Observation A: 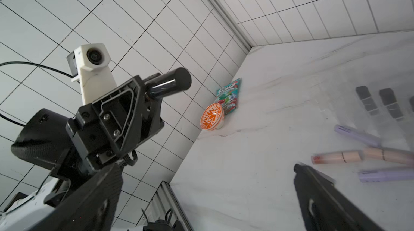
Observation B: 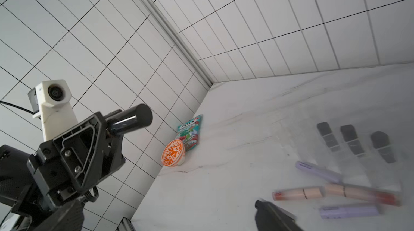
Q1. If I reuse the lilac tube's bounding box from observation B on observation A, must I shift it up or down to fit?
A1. up

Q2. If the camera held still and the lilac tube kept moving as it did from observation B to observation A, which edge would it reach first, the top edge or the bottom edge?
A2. the top edge

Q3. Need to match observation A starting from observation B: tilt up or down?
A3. down

